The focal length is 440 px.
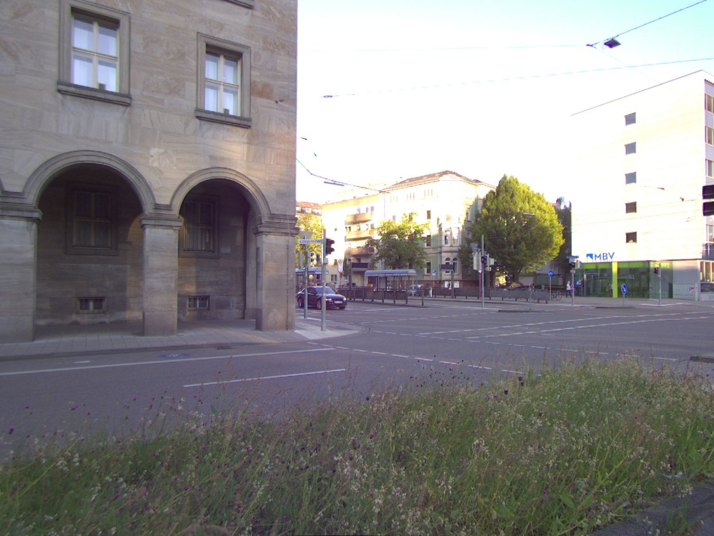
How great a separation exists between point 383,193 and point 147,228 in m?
61.1

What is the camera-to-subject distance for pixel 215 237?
56.3ft

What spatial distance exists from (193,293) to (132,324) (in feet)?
9.88

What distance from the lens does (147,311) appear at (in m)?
12.7

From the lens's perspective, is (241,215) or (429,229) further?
(429,229)

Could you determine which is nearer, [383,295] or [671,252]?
[383,295]

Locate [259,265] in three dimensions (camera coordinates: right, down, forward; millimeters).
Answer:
(-3255, -86, 14567)

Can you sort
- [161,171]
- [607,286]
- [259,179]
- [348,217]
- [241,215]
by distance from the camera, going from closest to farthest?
1. [161,171]
2. [259,179]
3. [241,215]
4. [607,286]
5. [348,217]

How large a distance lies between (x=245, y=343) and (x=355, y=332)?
4.09 metres

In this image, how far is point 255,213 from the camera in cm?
1502

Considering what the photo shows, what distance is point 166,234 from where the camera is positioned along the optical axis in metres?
13.0

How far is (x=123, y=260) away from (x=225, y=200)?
4.32 meters

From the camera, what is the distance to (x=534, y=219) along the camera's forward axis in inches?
2222

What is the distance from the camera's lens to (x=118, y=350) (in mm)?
10475

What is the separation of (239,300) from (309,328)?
4222 mm

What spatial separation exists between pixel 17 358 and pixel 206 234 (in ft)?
28.7

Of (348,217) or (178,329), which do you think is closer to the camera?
(178,329)

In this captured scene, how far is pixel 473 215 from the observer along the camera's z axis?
6324 centimetres

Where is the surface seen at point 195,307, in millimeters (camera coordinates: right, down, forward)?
(-6280, 1456, 16816)

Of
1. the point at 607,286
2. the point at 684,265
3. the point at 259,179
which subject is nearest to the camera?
the point at 259,179

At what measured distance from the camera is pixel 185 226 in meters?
16.9

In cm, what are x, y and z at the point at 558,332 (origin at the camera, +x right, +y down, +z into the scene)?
(661, 202, 1464)

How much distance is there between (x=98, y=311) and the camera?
15.0 metres
